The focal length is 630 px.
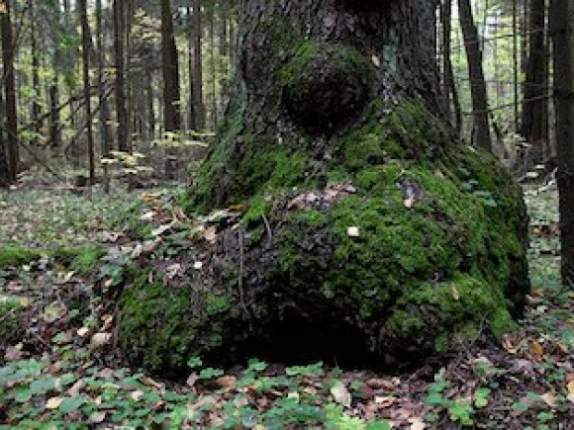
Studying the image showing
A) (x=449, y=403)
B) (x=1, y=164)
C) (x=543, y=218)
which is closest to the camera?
(x=449, y=403)

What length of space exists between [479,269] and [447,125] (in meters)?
1.66

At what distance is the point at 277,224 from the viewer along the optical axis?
4362 millimetres

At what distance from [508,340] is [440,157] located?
5.79ft

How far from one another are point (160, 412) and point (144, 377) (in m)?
0.58

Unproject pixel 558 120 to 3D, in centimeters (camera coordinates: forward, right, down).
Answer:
(511, 225, -79)

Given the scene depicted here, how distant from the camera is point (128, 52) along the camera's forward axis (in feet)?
65.5

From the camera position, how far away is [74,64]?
25.7 meters

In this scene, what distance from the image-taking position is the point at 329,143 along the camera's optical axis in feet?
15.8

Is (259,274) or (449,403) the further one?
(259,274)

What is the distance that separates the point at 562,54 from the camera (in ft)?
16.3

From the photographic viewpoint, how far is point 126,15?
24774 millimetres

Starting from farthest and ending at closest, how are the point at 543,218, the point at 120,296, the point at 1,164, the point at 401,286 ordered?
the point at 1,164
the point at 543,218
the point at 120,296
the point at 401,286

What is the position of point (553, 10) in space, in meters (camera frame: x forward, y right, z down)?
(5.01, 2.17, -1.67)

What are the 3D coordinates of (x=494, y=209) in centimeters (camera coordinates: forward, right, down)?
(505, 169, -5)

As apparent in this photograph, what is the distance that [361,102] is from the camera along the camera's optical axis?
487 centimetres

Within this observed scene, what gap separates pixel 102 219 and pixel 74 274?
16.5 ft

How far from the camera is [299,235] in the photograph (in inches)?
166

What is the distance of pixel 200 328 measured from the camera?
4.13 meters

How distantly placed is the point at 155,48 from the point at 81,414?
25.2 metres

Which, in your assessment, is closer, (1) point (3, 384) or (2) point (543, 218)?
(1) point (3, 384)

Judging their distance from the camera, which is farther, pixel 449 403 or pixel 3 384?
pixel 3 384

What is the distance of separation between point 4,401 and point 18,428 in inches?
18.6
